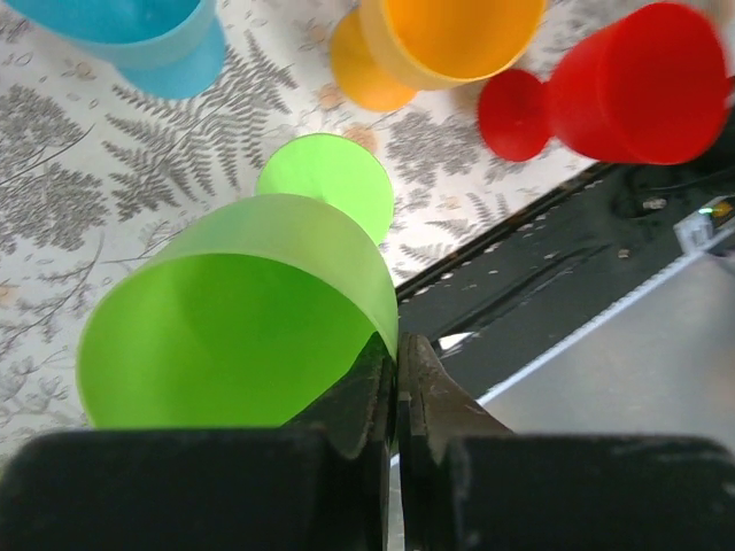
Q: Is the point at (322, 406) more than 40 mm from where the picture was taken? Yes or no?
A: Yes
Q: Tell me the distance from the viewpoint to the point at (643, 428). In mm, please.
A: 501 mm
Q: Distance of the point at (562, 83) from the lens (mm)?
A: 280 mm
